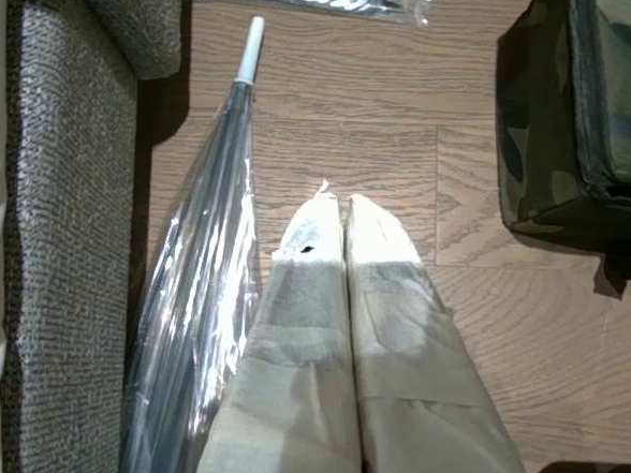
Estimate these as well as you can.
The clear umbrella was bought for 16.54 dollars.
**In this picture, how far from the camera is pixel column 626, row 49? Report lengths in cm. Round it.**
49 cm

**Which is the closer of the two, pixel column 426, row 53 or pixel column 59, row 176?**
pixel column 59, row 176

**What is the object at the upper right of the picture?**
It is a bag with dark trim.

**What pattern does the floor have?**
Wood grain

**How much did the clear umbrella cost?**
16.54 dollars

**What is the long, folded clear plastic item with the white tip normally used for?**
Keeping off the rain

